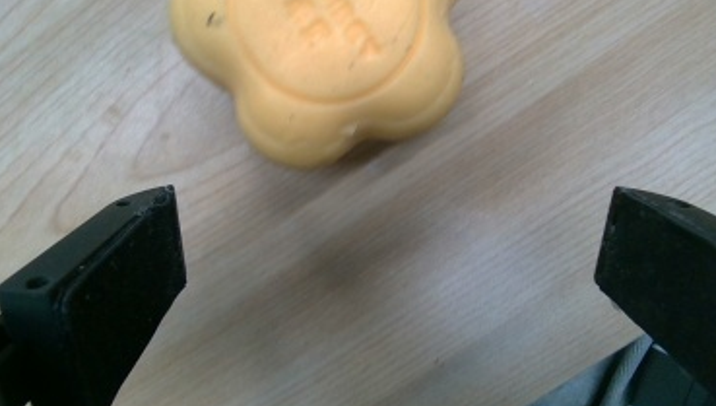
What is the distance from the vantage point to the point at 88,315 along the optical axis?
60 millimetres

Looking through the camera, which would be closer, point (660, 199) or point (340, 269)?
point (660, 199)

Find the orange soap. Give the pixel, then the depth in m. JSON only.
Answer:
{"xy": [323, 53], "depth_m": 0.083}

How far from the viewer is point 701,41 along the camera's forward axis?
0.118 m

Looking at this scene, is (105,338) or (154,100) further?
(154,100)

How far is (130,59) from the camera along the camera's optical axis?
0.366 ft

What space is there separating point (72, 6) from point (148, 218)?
7.5 cm

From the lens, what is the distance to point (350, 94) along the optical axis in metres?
0.086

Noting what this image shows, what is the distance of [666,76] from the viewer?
119 mm

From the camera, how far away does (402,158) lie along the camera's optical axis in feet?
0.392

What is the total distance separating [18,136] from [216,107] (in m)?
0.057

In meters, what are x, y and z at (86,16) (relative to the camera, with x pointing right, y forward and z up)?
(-0.073, 0.109, 0.050)

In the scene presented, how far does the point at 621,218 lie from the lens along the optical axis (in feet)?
0.277

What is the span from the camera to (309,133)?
8.9 centimetres

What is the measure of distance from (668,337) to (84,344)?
0.096m

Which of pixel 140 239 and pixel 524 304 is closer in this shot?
pixel 140 239

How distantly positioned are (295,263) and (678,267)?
0.089m

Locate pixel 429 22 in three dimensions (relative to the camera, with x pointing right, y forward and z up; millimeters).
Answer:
(15, 85, 37)
